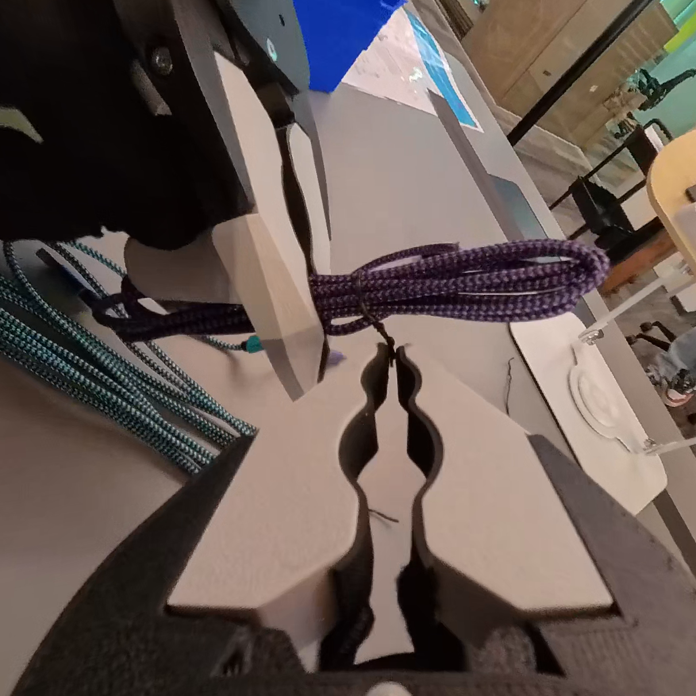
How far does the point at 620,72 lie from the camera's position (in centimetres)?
339.4

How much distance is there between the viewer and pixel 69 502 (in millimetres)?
191

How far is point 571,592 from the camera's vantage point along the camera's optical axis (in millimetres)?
59

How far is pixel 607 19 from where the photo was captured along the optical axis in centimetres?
291.7

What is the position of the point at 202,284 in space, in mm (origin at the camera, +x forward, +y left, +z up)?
(156, 44, 18)

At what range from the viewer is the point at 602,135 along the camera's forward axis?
4027 mm

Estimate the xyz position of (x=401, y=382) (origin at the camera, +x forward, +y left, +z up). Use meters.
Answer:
(0.129, -0.016, -0.011)

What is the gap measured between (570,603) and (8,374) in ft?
0.736

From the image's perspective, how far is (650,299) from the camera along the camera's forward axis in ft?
10.456

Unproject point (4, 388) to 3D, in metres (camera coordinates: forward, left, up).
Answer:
(0.202, 0.136, -0.019)

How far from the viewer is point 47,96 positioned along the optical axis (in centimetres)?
14.5

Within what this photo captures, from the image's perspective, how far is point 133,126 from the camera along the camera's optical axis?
0.146 meters

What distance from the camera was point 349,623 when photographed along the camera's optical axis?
215mm
